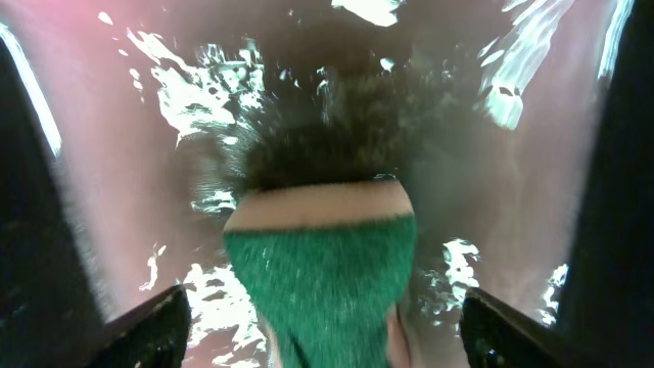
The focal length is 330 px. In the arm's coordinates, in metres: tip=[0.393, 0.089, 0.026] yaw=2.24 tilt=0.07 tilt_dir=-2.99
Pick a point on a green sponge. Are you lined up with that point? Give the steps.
Green sponge: pixel (322, 281)
Going straight down, the gripper lands at: (323, 304)
Error right in the image ~ 0.000 m
Error up in the image ~ 0.011 m
Image right, in the arm's axes = (cos(yaw), sin(yaw)) = (cos(2.24), sin(2.24)) = (-0.620, 0.784)
Image up, in the arm's axes = (-sin(yaw), cos(yaw)) = (-0.784, -0.620)
Move = error right * image right + error up * image up = 0.000 * (-0.620, 0.784) + 0.011 * (-0.784, -0.620) = (-0.009, -0.007) m
Goal = tip + move = (0.393, 0.089) + (-0.009, -0.007) = (0.384, 0.082) m
Distance to move = sqrt((-0.009)**2 + (-0.007)**2) = 0.011 m
Lined up (within 0.02 m)? 0.011 < 0.02, so yes
